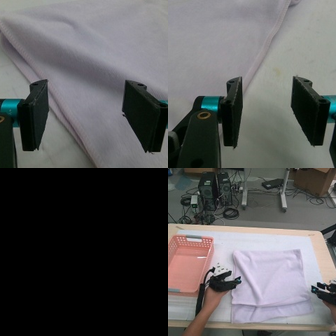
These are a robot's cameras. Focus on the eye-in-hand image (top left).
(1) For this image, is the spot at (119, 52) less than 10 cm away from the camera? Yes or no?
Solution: no
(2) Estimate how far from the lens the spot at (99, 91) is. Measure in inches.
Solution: 6.1 in
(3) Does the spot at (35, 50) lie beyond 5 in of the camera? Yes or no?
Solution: yes
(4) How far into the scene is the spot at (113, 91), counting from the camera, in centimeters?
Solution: 15.8 cm
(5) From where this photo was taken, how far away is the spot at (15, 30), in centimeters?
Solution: 16.9 cm
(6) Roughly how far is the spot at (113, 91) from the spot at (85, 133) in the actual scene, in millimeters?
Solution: 66 mm
